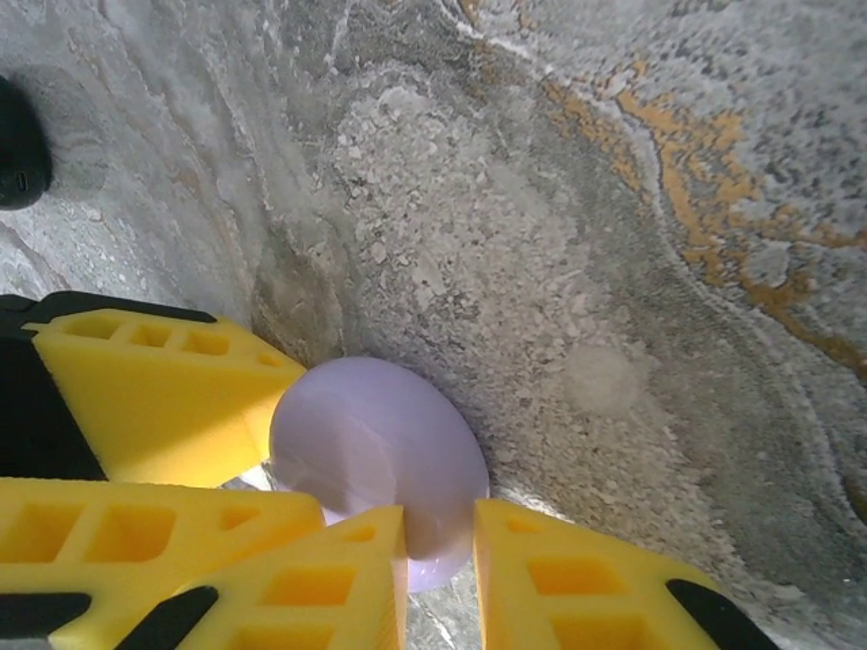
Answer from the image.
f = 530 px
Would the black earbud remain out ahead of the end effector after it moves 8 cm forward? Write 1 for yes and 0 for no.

1

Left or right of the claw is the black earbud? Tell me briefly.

My answer: left.

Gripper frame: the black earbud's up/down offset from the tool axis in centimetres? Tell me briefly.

Around 4.8 cm up, I think.

